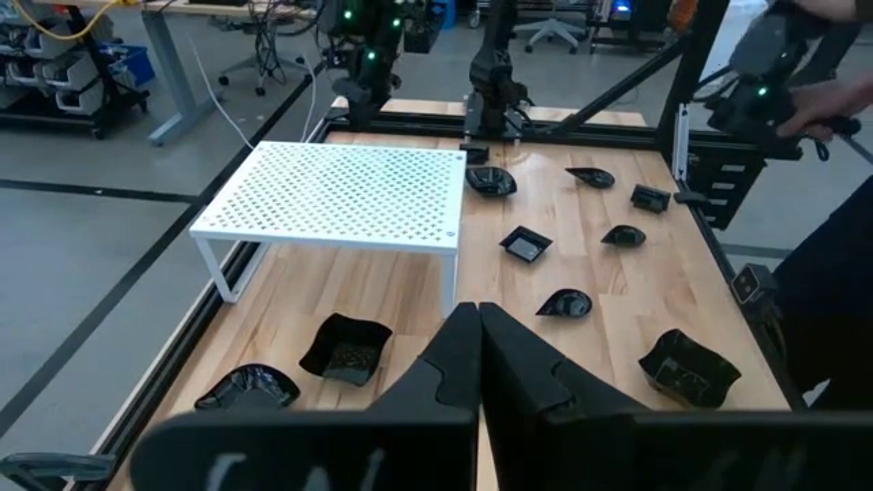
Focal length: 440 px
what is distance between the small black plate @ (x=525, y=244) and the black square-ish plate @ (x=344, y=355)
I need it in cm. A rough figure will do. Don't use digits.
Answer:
Thirty-three centimetres.
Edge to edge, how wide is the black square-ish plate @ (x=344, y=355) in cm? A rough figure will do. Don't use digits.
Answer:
Nine centimetres.
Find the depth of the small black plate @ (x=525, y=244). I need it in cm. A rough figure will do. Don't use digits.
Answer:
Seventy centimetres.
